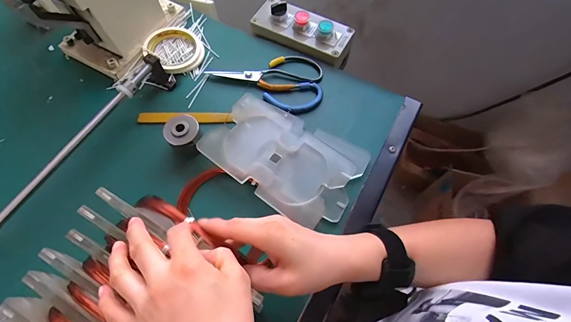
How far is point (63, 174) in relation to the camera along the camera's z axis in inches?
16.45

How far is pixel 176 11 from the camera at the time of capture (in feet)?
1.734

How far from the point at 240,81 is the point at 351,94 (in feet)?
0.587

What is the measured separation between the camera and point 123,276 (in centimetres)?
22.1

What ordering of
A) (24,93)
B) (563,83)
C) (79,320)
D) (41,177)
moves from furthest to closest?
1. (563,83)
2. (24,93)
3. (41,177)
4. (79,320)

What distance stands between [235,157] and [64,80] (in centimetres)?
33.8

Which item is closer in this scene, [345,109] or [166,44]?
[345,109]

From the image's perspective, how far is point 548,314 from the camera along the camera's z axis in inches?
7.57

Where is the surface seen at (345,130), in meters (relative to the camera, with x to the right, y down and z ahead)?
(0.089, -0.045, 0.433)

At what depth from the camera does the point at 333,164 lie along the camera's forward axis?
0.388 metres

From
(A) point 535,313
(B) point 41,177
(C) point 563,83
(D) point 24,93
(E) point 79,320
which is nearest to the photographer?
(A) point 535,313

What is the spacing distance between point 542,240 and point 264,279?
0.861 feet

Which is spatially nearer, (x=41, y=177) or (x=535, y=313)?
(x=535, y=313)

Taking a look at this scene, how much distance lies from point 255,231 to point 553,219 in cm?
26.8

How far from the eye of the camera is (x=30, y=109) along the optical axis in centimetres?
46.6

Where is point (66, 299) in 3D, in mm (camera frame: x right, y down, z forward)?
(-188, 118, 250)

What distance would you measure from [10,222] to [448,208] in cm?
96.7

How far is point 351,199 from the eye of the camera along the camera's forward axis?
388 millimetres

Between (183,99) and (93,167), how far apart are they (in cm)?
16.8

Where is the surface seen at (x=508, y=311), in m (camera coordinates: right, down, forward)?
(0.154, 0.104, 0.201)

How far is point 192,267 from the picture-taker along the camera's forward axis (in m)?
0.209

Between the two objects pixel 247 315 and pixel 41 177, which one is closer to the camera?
pixel 247 315

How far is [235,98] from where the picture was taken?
45.5 cm
